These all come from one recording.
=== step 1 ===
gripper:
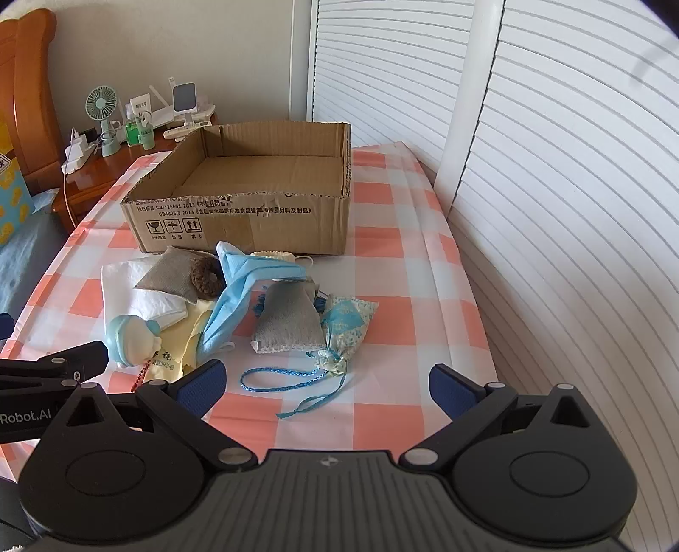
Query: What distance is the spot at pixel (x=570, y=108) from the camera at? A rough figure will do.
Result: 216 mm
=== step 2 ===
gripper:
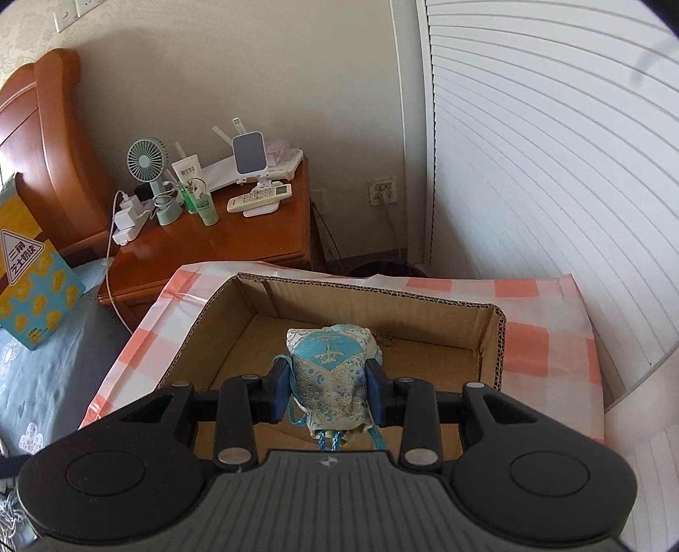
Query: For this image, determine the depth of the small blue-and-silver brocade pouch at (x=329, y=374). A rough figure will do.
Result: 132 mm
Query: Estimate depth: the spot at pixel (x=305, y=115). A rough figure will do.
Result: 695 mm
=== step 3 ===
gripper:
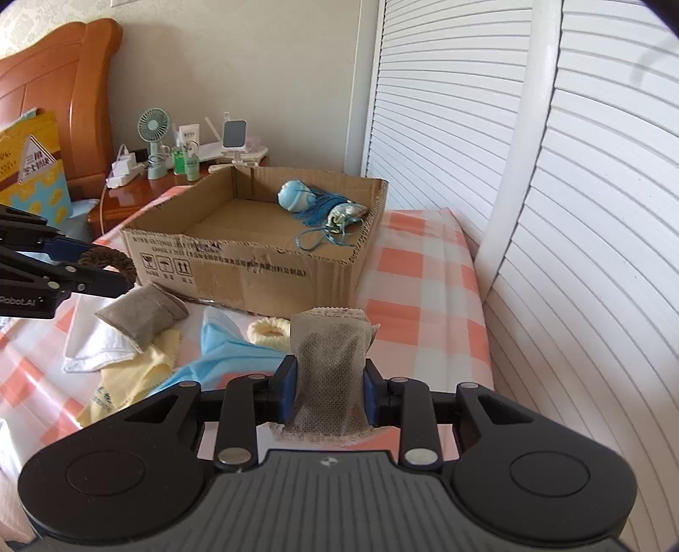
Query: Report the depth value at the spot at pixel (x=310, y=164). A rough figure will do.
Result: 1044 mm
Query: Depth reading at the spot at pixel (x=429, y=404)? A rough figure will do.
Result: 85 mm
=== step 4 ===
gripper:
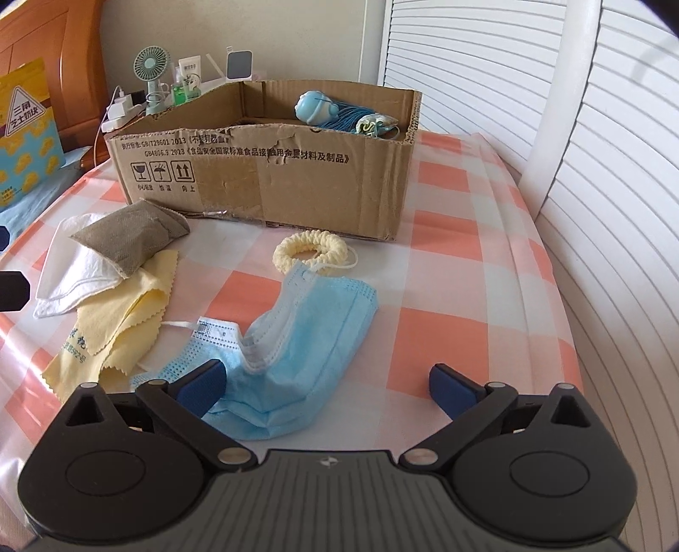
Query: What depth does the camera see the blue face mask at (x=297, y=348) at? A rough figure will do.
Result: 146 mm
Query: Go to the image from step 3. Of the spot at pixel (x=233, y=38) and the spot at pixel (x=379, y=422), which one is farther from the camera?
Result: the spot at pixel (x=233, y=38)
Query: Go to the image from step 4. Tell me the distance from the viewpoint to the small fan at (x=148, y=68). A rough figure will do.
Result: 552 mm
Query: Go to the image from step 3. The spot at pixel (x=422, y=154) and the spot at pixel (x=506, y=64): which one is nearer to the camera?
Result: the spot at pixel (x=506, y=64)
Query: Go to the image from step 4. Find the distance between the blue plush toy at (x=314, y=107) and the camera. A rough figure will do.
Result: 335 mm
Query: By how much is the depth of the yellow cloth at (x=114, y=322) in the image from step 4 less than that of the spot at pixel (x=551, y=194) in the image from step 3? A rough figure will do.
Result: 111 mm
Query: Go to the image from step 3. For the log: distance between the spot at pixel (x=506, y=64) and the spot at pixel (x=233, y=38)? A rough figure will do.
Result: 826 mm
